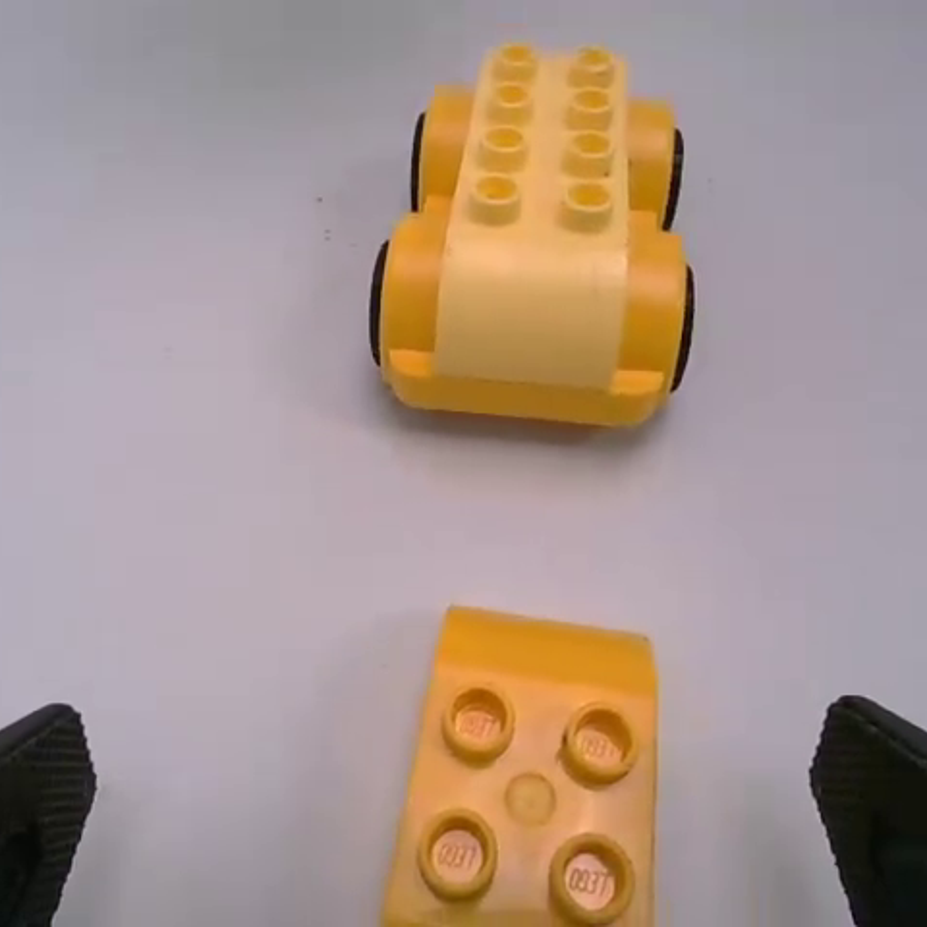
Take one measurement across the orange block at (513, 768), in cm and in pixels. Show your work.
Actual size ~ 3.1 cm
Endpoints: (414, 766), (656, 773)
Apparent size = sqrt((656 - 414)**2 + (773 - 766)**2) = 242 px
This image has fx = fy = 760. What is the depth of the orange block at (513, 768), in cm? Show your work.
Distance = focal length * actual size / apparent size = 760 * 3.1 / 242 = 9.7 cm
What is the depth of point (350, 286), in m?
0.181
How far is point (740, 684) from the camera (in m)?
0.126
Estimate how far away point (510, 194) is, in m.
0.136
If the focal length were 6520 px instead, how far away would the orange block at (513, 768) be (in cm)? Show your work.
Distance = focal length * actual size / apparent size = 6520 * 3.1 / 242 = 83.5 cm
